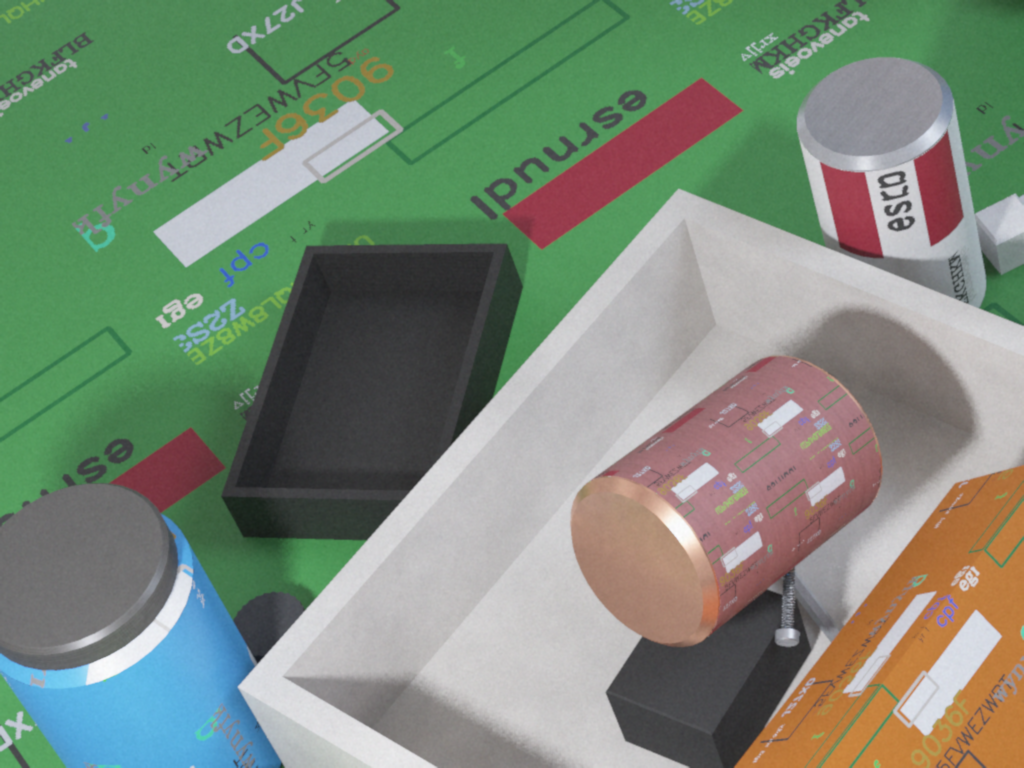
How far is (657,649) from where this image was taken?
1.086 m

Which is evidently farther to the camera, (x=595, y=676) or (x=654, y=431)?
(x=654, y=431)

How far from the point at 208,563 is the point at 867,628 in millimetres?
336

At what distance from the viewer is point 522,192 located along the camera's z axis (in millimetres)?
1331

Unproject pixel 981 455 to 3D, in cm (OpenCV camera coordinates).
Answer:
(20.0, 3.0, 115.5)

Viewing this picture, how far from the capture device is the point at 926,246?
3.790 feet

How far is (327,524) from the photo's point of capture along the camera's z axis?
1.211m

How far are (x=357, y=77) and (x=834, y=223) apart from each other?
351 mm

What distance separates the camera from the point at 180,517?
1251 millimetres

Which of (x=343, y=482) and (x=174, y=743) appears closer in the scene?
(x=174, y=743)

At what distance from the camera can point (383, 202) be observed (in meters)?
1.352

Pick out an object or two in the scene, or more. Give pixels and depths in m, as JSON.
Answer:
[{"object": "jar", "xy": [122, 637], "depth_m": 1.034}]

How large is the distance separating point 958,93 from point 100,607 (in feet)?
1.665

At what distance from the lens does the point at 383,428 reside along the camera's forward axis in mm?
1251

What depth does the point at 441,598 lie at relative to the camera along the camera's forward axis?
1.149m

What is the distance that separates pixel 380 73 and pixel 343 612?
0.406 m

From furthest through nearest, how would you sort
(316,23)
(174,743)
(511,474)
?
(316,23) > (511,474) > (174,743)

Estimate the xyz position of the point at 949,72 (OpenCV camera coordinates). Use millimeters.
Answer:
(211, -150, 1310)
